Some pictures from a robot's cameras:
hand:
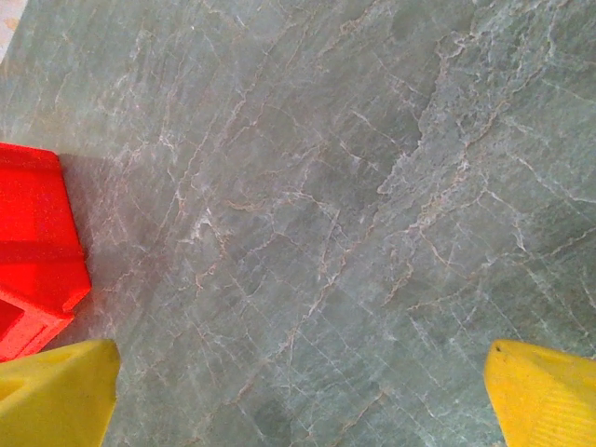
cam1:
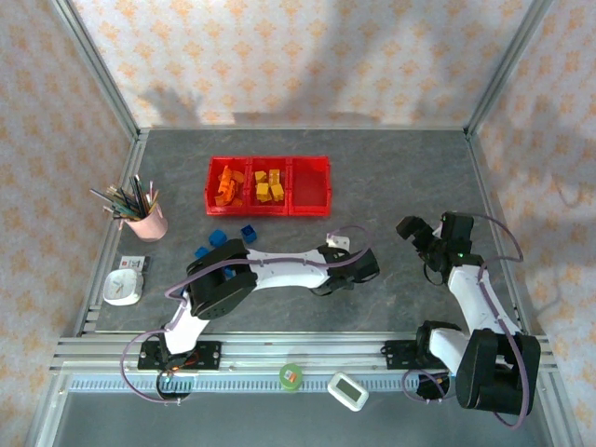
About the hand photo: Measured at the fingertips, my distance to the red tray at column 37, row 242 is 272 mm.
